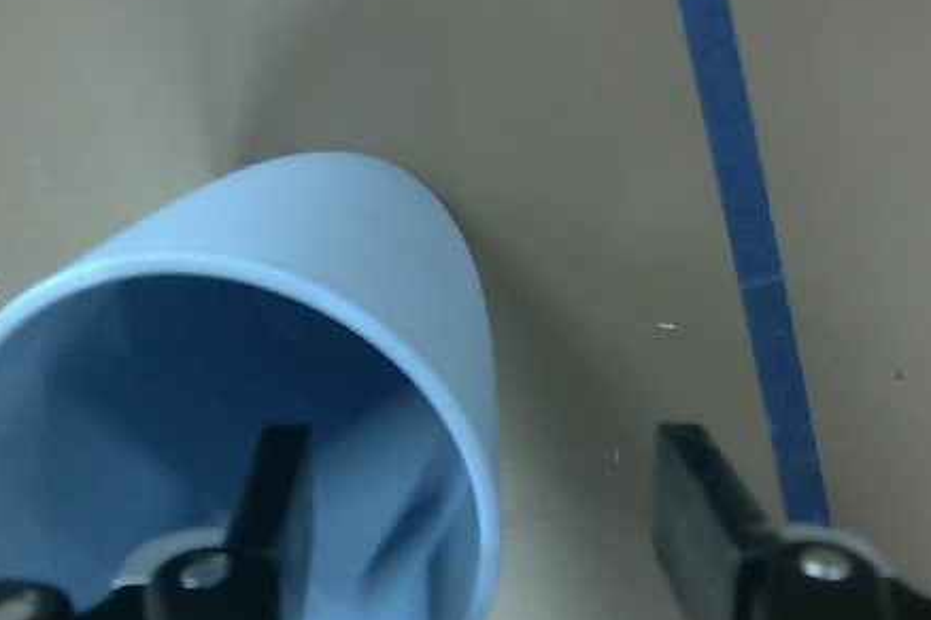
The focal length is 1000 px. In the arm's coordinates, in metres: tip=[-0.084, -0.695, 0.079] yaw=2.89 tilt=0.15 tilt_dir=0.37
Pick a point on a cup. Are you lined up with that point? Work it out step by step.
Cup: pixel (305, 291)
Going straight down, the gripper lands at: (486, 475)
Offset right in the picture ≈ -0.021 m
Offset up in the picture ≈ 0.041 m
Picture right, in the arm's axes = (cos(yaw), sin(yaw)) = (cos(2.89), sin(2.89)) = (-0.969, 0.249)
Picture up, in the arm's axes = (-sin(yaw), cos(yaw)) = (-0.249, -0.969)
Move = offset right × picture right + offset up × picture up = -0.021 × (-0.969, 0.249) + 0.041 × (-0.249, -0.969) = (0.010, -0.045) m
New position = tip + move = (-0.084, -0.695) + (0.010, -0.045) = (-0.074, -0.740) m
Length of the move = √(0.010² + (-0.045)²) = 0.046 m
Lined up (within 0.02 m)? 0.046 ≥ 0.02, so no
